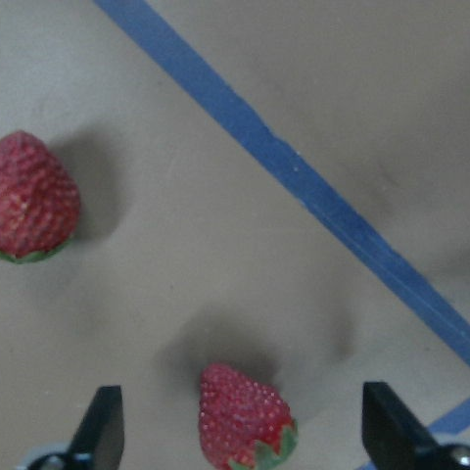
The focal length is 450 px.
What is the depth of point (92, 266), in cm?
15.1
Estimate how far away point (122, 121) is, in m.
0.135
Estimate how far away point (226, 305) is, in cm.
15.2
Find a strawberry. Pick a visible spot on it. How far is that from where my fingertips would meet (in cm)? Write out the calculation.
Where the fingertips would meet: pixel (240, 400), depth ≈ 16.0 cm
Strawberry: pixel (247, 425), depth ≈ 14.0 cm
Ahead = object depth - fingertip depth = 14.0 - 16.0 = -2.0 cm
Right of the fingertips ≈ 0.1 cm
Down from the fingertips ≈ 0.1 cm
Distance = sqrt(ahead^2 + right^2 + down^2) = sqrt((-2.0)^2 + 0.1^2 + 0.1^2) = 2.0 cm
